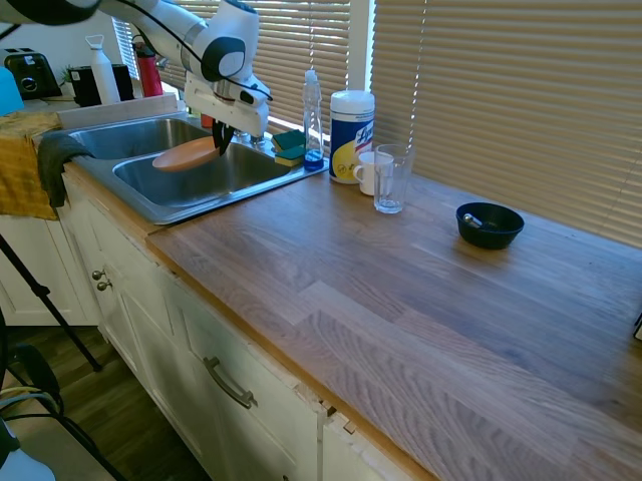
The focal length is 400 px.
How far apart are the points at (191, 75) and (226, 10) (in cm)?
20.3
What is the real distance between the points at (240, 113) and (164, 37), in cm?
21.5
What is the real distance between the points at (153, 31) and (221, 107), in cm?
21.1
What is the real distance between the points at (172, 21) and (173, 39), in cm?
3.1
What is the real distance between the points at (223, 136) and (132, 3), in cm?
45.2
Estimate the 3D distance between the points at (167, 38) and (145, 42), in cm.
5.5
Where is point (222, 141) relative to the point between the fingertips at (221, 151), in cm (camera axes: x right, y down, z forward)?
1.1, -1.7, -3.4
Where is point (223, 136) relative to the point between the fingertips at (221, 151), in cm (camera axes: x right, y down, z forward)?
1.6, -2.6, -4.4
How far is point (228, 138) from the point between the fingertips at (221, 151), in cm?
5.4
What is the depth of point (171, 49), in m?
0.718
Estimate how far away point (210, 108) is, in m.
0.900
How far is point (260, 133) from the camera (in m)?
0.895
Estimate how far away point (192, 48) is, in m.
0.699
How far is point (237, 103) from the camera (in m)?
0.864
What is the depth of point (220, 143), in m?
0.963
